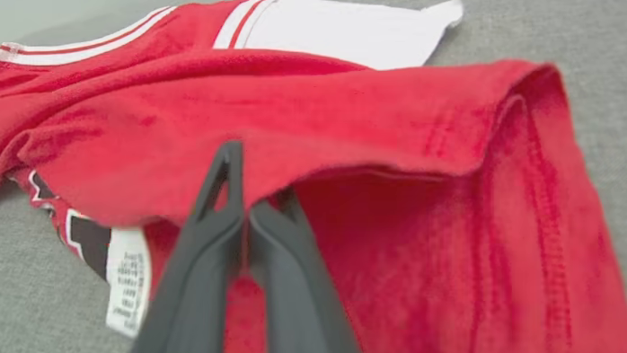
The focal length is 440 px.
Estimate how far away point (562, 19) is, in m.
0.182
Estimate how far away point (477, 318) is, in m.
0.102
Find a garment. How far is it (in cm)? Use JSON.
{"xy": [427, 154], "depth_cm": 13.0}
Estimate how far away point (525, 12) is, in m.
0.195
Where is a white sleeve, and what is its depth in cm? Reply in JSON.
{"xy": [383, 38], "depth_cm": 20.5}
